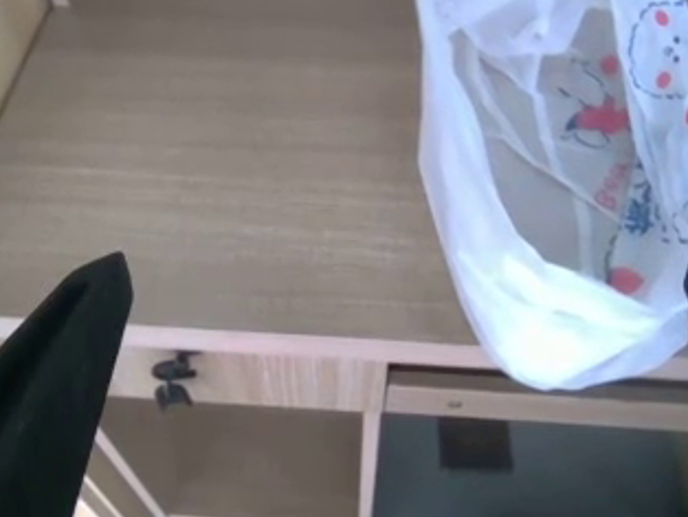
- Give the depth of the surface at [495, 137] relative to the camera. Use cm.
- 57.8 cm
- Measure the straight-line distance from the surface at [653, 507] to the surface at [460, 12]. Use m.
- 0.884 m
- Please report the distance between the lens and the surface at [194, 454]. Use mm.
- 1038 mm
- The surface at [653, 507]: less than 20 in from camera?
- no
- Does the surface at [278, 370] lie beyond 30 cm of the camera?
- yes
